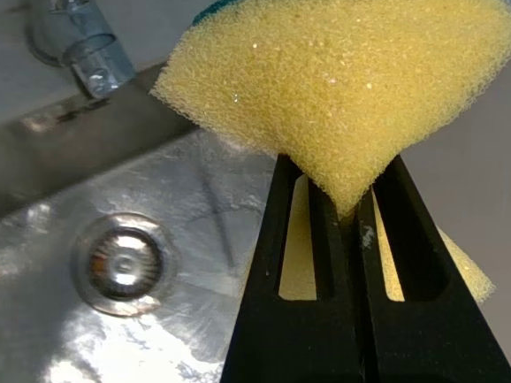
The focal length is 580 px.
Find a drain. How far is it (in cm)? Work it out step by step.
Position in the image: (124, 256)
Opposite edges: (123, 213), (123, 316)
Size in pixels = 316 - 213 = 103 px
True size ~ 11.0 cm
Depth = focal length * true size / size in pixels = 580 * 11.0 / 103 = 61.9 cm
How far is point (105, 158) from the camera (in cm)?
61.6
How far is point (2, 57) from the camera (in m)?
0.455
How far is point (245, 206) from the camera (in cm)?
69.7
